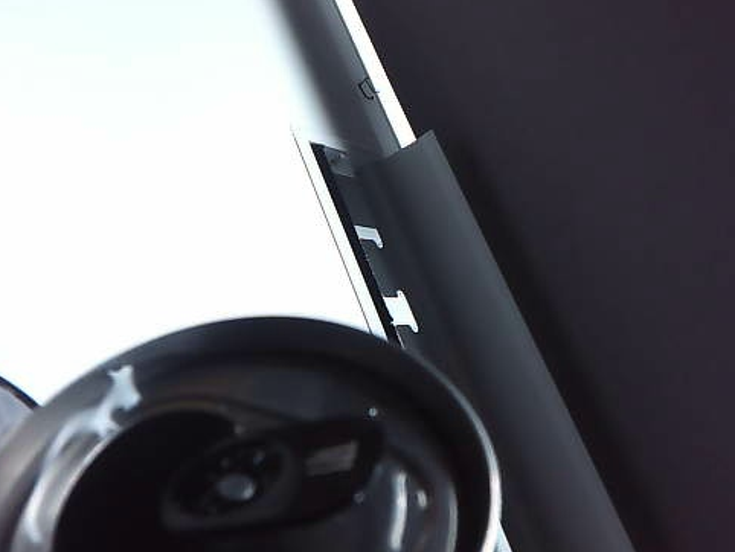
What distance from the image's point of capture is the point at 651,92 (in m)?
0.47

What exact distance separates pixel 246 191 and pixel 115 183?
9.5 centimetres

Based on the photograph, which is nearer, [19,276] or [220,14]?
[19,276]

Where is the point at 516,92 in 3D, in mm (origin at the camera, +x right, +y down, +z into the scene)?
(113, -140, 532)

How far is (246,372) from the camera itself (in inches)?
3.45

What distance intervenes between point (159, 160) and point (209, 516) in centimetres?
32.8

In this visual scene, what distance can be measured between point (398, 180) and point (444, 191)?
0.139ft

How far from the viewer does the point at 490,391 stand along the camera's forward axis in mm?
503

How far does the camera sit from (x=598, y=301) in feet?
1.61

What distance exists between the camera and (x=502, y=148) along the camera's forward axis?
21.19 inches

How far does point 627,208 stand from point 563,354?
0.11 meters

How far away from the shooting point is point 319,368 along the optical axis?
88 millimetres

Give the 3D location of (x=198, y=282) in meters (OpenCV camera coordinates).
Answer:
(-0.086, 0.004, 0.349)

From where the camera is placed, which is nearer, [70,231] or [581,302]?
[70,231]

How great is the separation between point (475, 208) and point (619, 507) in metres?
0.23

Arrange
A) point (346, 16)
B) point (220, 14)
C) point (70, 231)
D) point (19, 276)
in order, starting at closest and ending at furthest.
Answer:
point (19, 276) → point (70, 231) → point (220, 14) → point (346, 16)

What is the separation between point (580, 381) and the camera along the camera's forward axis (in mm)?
496

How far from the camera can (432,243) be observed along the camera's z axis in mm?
536

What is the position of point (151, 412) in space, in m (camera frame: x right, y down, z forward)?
(-0.026, 0.016, 0.083)

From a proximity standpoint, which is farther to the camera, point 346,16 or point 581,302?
point 346,16

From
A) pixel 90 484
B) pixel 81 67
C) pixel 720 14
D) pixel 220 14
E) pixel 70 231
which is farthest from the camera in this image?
pixel 220 14

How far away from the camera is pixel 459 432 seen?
0.256 ft
